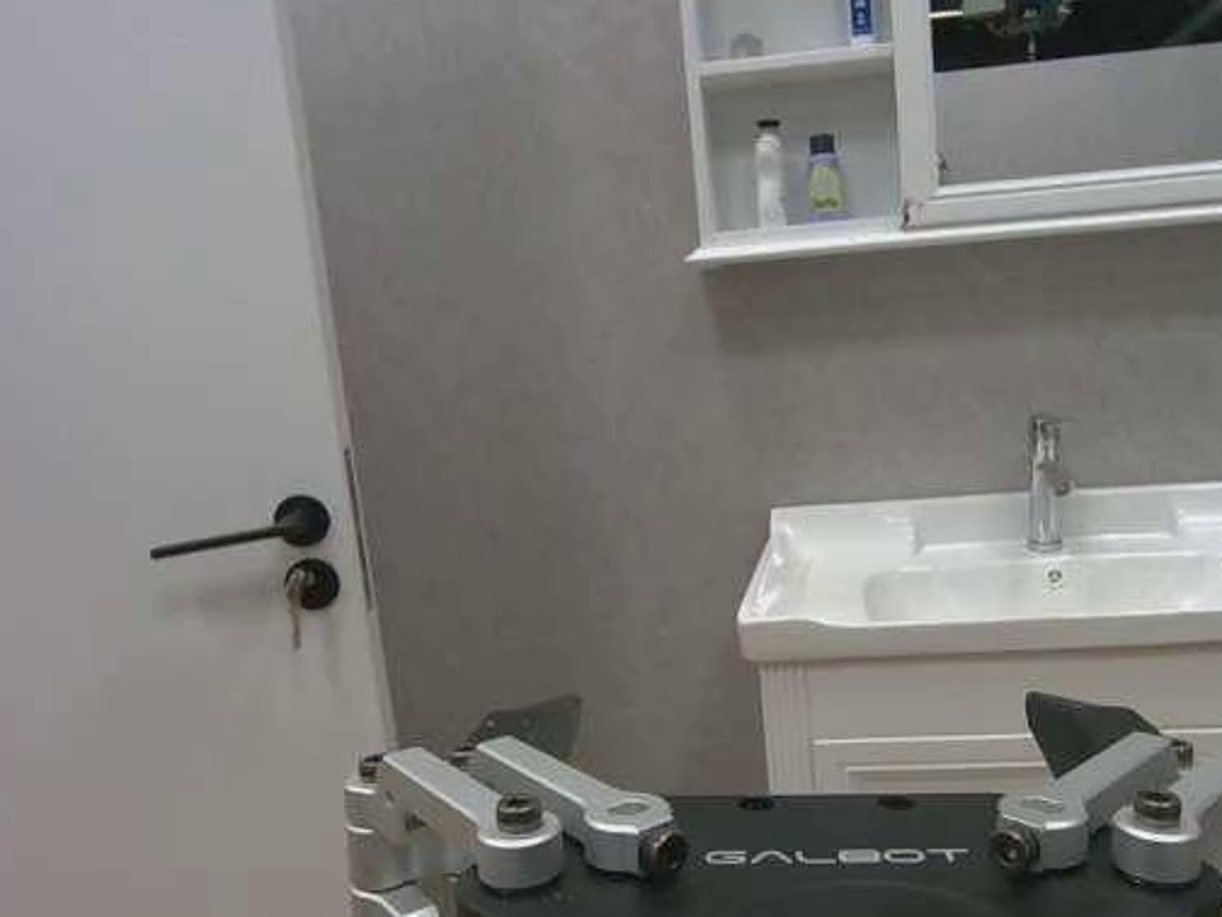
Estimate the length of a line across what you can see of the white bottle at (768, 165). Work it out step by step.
Actual size: about 14.5 cm
Edges: (766, 119), (771, 226)
Apparent size = sqrt((771 - 766)^2 + (226 - 119)^2) = 107 px
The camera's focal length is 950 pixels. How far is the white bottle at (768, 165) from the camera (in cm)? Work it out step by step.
Depth = focal length * actual size / apparent size = 950 * 14.5 / 107 = 128.7 cm
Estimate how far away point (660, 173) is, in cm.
138.7
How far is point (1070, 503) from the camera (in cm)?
138.1
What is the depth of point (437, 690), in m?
1.55
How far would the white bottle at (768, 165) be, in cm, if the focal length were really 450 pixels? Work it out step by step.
Depth = focal length * actual size / apparent size = 450 * 14.5 / 107 = 61.0 cm
